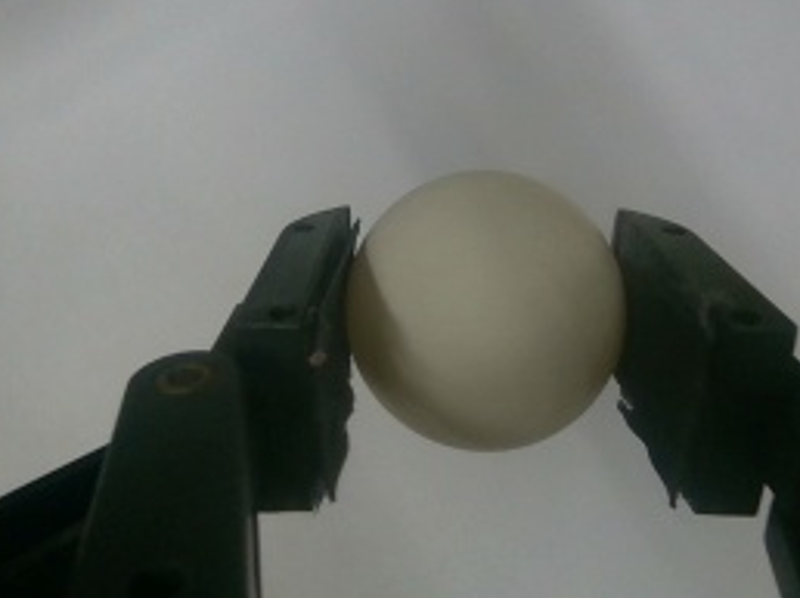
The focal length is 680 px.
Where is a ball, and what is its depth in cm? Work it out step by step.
Location: (485, 299)
Edges: (369, 234), (601, 389)
Size in the image = √((601 − 369)² + (389 − 234)²) = 279 px
Actual size ≈ 4.0 cm
Depth = focal length × actual size ÷ size in the image = 680 × 4.0 ÷ 279 = 9.7 cm
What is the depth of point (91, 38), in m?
0.272
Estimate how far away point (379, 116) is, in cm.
27.8
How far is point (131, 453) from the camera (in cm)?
6.1
